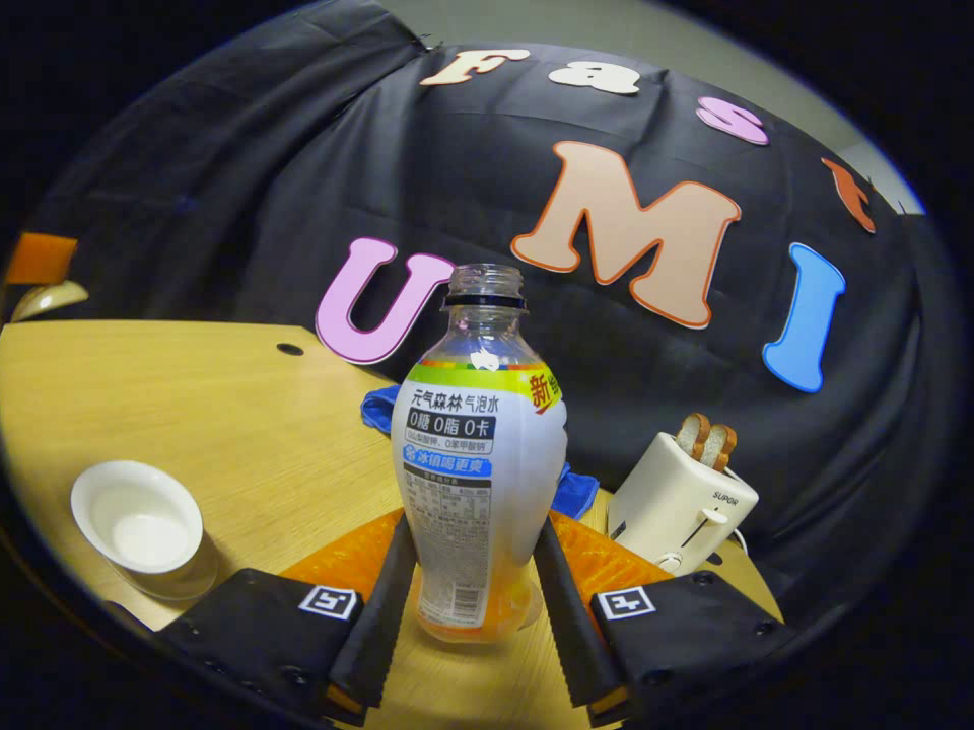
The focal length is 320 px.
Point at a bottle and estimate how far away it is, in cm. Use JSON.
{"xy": [477, 424], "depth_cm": 8.8}
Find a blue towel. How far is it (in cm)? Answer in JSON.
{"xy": [576, 488], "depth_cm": 46.4}
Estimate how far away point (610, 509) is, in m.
0.434
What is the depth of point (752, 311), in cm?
41.0
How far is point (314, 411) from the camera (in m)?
0.440
